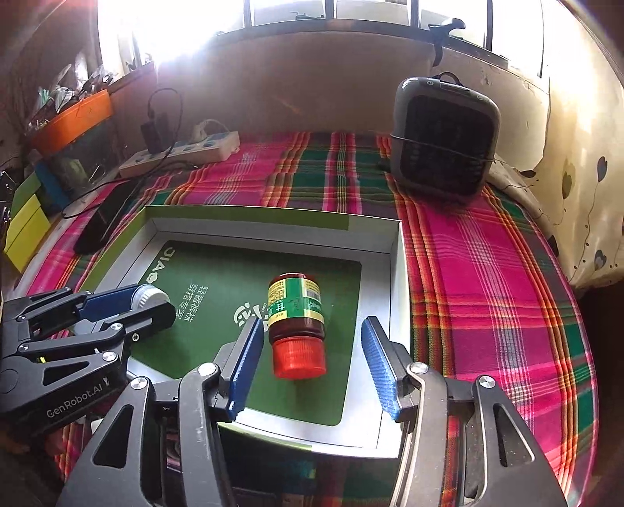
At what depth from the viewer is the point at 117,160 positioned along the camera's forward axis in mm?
434

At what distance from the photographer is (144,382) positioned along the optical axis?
6.2cm

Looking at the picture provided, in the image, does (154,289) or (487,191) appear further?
(487,191)

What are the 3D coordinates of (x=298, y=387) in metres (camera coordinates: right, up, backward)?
(-0.007, -0.072, -0.125)

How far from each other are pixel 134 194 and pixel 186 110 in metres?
0.218

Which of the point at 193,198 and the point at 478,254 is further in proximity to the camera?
the point at 193,198

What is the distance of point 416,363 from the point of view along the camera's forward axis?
0.255 feet

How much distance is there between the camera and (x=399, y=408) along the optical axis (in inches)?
2.52

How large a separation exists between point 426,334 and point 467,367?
39mm

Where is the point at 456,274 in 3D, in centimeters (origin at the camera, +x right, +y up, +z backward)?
(12.1, -1.1, -17.2)

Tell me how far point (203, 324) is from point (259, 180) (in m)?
0.190

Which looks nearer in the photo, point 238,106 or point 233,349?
point 233,349

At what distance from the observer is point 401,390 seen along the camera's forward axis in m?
0.070

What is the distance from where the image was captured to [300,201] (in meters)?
0.242

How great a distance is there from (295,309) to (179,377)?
0.091 metres

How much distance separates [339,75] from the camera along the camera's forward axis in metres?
0.305

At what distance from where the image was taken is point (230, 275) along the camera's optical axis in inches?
7.05
